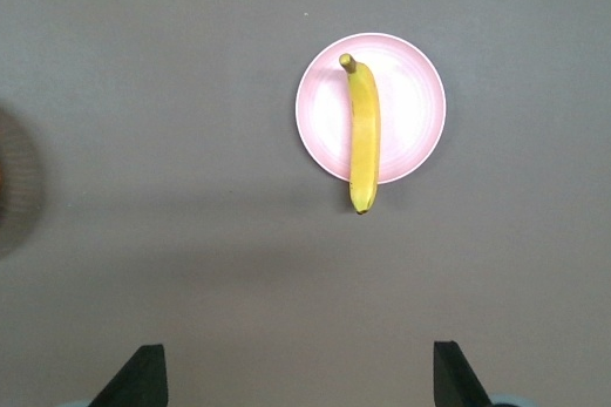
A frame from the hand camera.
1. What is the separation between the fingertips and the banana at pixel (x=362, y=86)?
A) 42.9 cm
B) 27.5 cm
A) 42.9 cm
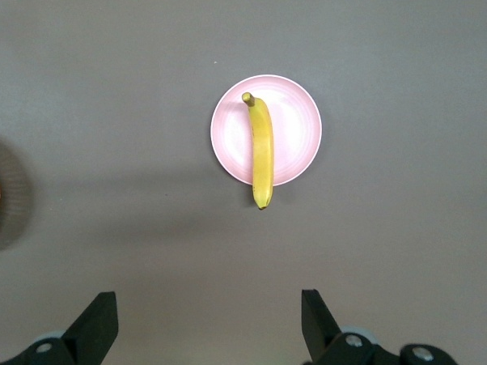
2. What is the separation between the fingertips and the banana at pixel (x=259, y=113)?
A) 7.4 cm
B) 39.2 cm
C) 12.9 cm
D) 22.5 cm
B) 39.2 cm
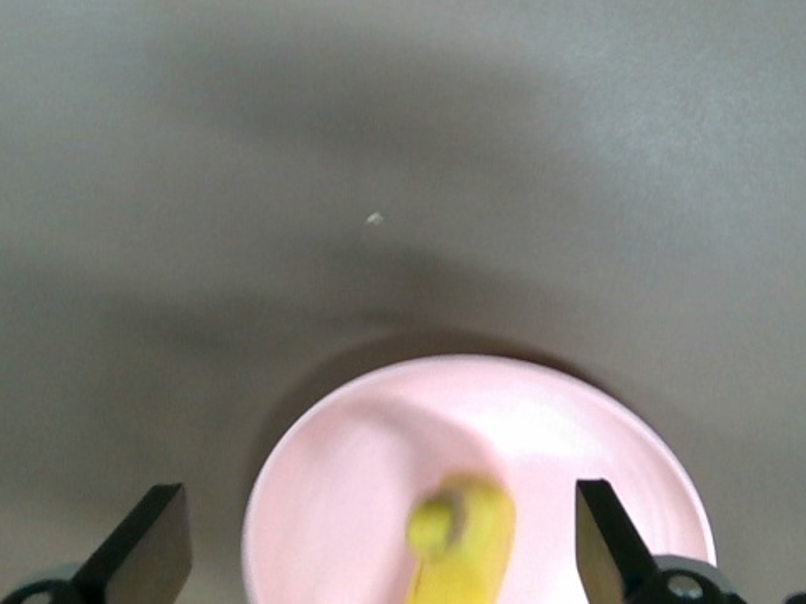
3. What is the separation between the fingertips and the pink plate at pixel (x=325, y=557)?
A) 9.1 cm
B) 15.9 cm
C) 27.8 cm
B) 15.9 cm
